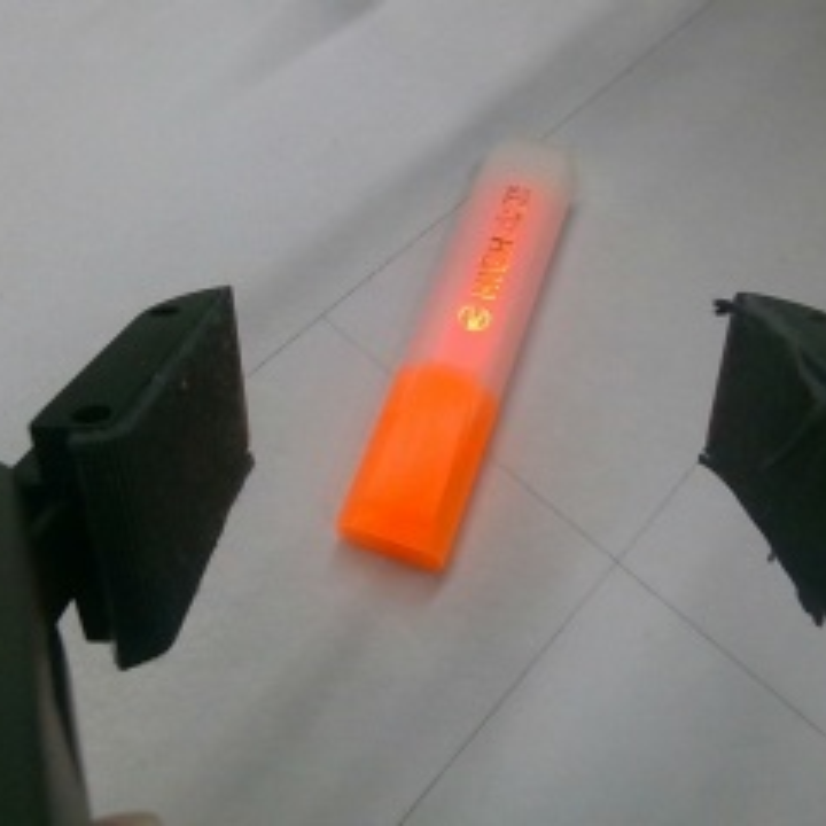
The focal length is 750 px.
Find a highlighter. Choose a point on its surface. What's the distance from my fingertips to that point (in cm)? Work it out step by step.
Where the fingertips would meet: at (463, 381), depth ~ 10.8 cm
Highlighter: at (469, 363), depth ~ 16.7 cm
Forward = object depth - fingertip depth = 16.7 - 10.8 = 5.9 cm
Right of the fingertips ~ 0.4 cm
Down from the fingertips ~ -0.7 cm
Total distance = sqrt(forward**2 + right**2 + down**2) = sqrt(5.9**2 + 0.4**2 + (-0.7)**2) = 6.0 cm
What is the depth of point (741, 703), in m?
0.148
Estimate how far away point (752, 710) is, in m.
0.147
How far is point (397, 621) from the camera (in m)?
0.154
